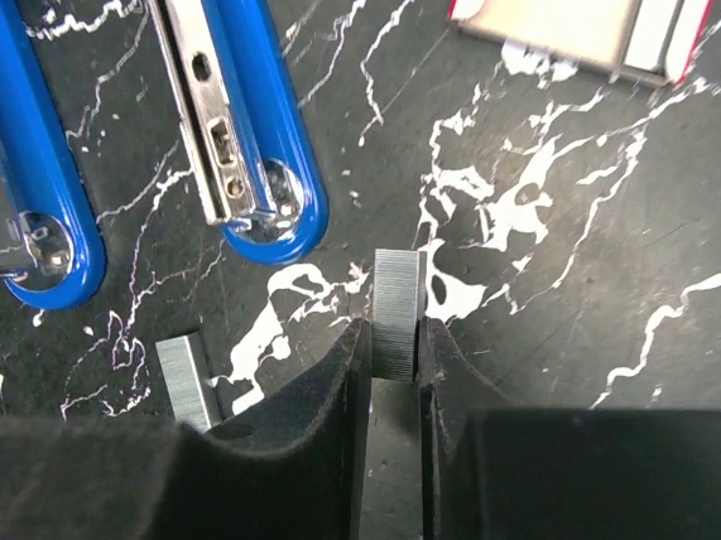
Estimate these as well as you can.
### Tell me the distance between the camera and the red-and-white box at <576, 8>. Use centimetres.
16.4 cm

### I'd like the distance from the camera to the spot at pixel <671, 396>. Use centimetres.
16.9 cm

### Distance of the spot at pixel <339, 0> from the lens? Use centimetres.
18.4 cm

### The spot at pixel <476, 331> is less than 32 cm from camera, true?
yes

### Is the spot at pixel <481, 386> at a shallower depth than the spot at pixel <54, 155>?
yes

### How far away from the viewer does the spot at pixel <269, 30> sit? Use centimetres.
18.5 cm

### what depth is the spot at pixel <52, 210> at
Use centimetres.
20.3 cm

